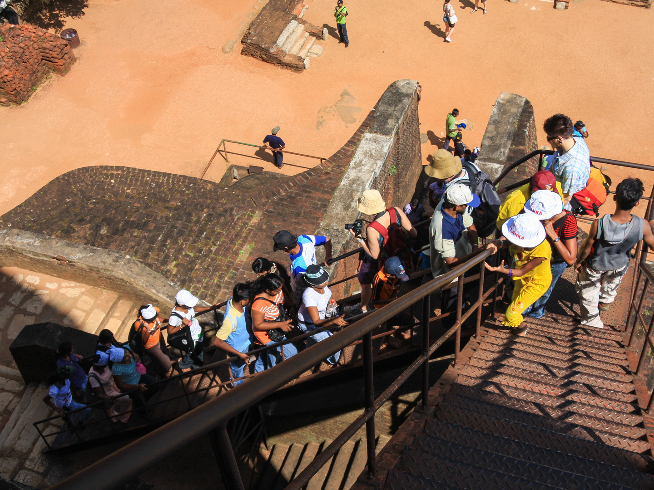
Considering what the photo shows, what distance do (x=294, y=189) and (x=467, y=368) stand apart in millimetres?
6073

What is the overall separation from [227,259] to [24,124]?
10103 mm

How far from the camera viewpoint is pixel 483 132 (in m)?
14.4

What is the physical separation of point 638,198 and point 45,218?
10.7 m

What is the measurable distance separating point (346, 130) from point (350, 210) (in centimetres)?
678

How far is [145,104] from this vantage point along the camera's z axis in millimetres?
15314

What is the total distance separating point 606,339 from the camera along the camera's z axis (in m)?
4.89

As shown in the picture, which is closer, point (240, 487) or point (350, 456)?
point (240, 487)

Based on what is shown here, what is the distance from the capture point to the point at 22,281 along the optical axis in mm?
8634

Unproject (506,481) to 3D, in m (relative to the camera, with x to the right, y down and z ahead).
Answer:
(0.99, 1.30, 2.81)

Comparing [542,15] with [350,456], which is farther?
[542,15]

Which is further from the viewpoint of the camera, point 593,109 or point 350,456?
point 593,109

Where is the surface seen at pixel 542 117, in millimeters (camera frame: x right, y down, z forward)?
(6139, -3622, 14544)

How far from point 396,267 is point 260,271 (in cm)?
165

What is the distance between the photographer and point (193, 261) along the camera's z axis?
8856 mm

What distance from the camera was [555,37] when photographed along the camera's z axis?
1649 cm

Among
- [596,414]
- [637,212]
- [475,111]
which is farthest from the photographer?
[475,111]

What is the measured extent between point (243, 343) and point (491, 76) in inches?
525

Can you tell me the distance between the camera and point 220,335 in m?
5.41

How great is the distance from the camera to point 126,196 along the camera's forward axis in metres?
10.6

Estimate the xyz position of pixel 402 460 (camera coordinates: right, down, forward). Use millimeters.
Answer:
(441, 1265, 3005)

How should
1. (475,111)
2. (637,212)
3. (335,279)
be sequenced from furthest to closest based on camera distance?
(475,111) → (637,212) → (335,279)

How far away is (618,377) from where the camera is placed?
4062 mm
